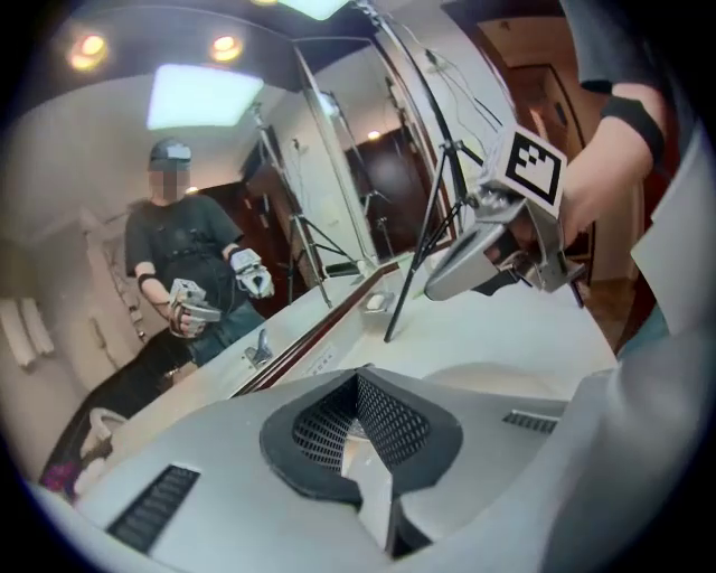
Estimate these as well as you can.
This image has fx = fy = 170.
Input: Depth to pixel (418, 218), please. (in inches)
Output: About 30.3 in
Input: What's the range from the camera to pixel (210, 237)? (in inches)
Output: About 24.0 in
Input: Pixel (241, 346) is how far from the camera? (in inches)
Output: About 24.3 in
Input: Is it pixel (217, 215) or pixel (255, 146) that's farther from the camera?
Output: Pixel (255, 146)
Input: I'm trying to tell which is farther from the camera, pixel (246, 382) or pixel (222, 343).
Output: Pixel (222, 343)
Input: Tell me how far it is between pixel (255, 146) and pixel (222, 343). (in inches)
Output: About 69.1 in
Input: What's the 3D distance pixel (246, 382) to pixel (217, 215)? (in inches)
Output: About 30.7 in
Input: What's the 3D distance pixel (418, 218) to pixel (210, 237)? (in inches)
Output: About 38.7 in
